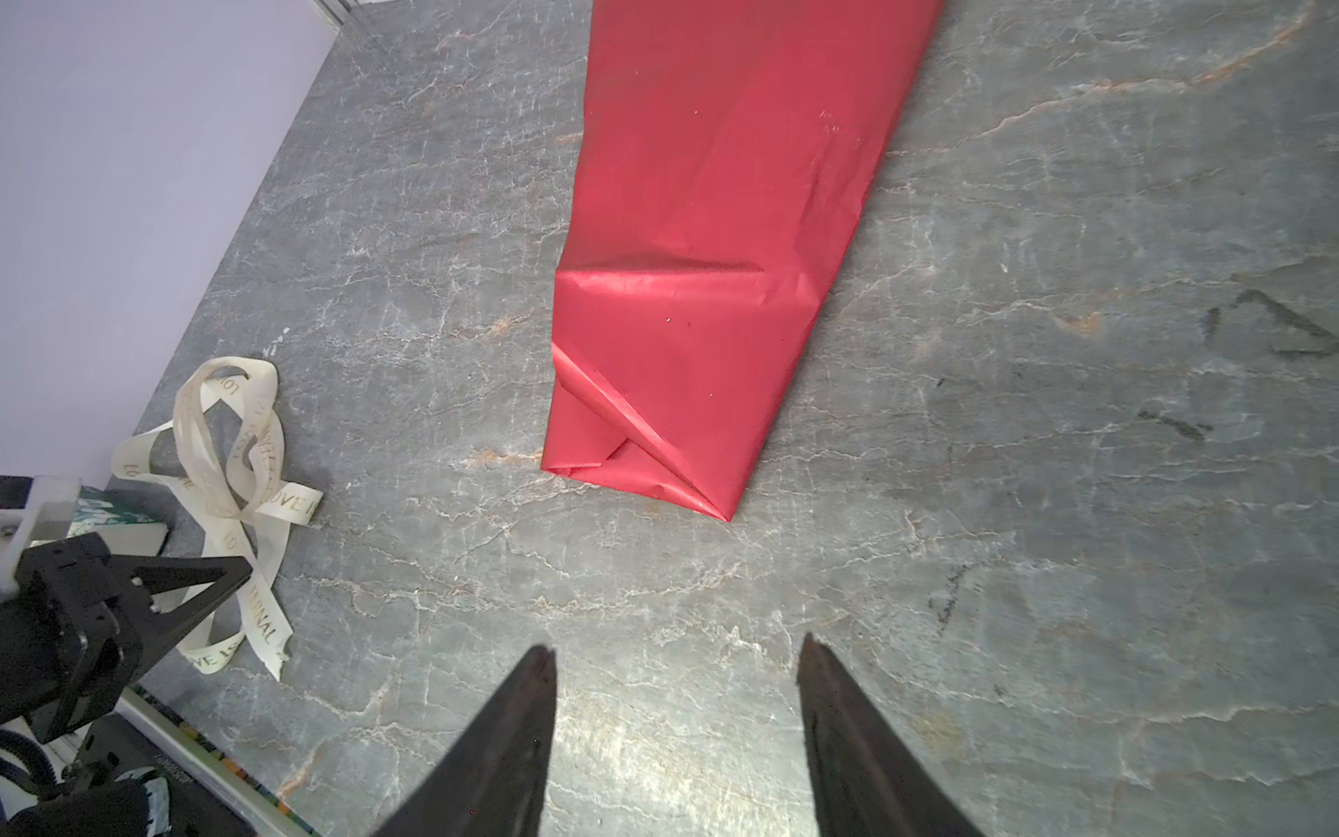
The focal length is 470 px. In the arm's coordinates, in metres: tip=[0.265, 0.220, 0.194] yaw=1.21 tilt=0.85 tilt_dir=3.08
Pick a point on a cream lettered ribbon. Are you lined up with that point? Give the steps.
Cream lettered ribbon: pixel (281, 503)
Going straight down, the gripper lands at: (774, 610)
Gap right in the image ≈ -0.358 m
Gap up in the image ≈ 0.066 m
Image right, in the arm's axes = (cos(yaw), sin(yaw)) = (cos(1.21), sin(1.21)) = (0.353, 0.936)
Image up, in the arm's axes = (-sin(yaw), cos(yaw)) = (-0.936, 0.353)
Move = gap right · image right + gap up · image up = -0.358 · (0.353, 0.936) + 0.066 · (-0.936, 0.353) = (-0.188, -0.312) m
Target = tip + move = (0.265, 0.220) + (-0.188, -0.312) = (0.077, -0.092) m
Distance to move = √((-0.188)² + (-0.312)²) = 0.364 m
Lined up (within 0.02 m)? 0.364 ≥ 0.02, so no
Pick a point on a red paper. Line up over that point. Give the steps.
Red paper: pixel (746, 100)
Going straight down, the gripper lands at: (774, 610)
Gap right in the image ≈ 0.009 m (measured in the arm's xy plane; from this camera angle, the point appears left of the landing spot)
Gap up in the image ≈ 0.276 m
Image right, in the arm's axes = (cos(yaw), sin(yaw)) = (cos(1.21), sin(1.21)) = (0.353, 0.936)
Image up, in the arm's axes = (-sin(yaw), cos(yaw)) = (-0.936, 0.353)
Move = gap right · image right + gap up · image up = 0.009 · (0.353, 0.936) + 0.276 · (-0.936, 0.353) = (-0.255, 0.106) m
Target = tip + move = (0.265, 0.220) + (-0.255, 0.106) = (0.010, 0.326) m
Distance to move = √((-0.255)² + 0.106²) = 0.276 m
Already lined up (within 0.02 m)? 0.276 ≥ 0.02, so no
